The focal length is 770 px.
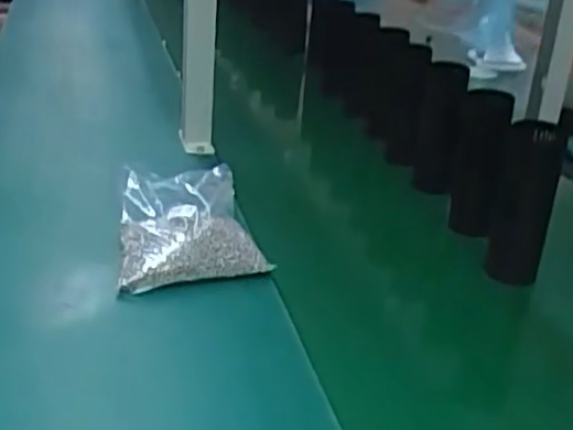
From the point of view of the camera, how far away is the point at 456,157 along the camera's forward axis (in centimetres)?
101.0

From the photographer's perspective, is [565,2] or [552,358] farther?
[565,2]

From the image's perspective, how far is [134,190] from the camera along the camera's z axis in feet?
2.65

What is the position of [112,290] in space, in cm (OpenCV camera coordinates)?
(-16.4, 7.2, 72.3)

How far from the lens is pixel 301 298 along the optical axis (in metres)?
1.32

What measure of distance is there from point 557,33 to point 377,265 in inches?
17.39

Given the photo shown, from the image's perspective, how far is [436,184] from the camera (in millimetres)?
1065

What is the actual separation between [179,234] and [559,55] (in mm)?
725

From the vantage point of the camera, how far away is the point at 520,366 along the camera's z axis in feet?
3.37

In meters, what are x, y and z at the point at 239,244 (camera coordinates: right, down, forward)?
(-0.047, 0.029, 0.762)

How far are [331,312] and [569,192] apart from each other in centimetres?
42.2

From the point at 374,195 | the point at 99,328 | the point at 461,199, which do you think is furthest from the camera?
the point at 374,195

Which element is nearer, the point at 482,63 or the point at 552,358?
the point at 552,358

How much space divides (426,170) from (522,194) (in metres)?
0.28

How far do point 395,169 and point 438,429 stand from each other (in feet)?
1.25

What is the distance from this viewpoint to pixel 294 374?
61.9cm

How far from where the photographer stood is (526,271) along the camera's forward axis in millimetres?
824

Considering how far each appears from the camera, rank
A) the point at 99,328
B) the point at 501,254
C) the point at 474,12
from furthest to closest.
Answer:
the point at 474,12 → the point at 501,254 → the point at 99,328

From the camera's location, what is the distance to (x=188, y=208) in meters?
0.80

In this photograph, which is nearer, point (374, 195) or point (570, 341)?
point (570, 341)

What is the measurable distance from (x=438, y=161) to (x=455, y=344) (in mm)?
253

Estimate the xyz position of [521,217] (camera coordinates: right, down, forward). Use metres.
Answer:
(0.253, 0.003, 0.833)

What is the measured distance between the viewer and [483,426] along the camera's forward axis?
106.2 cm
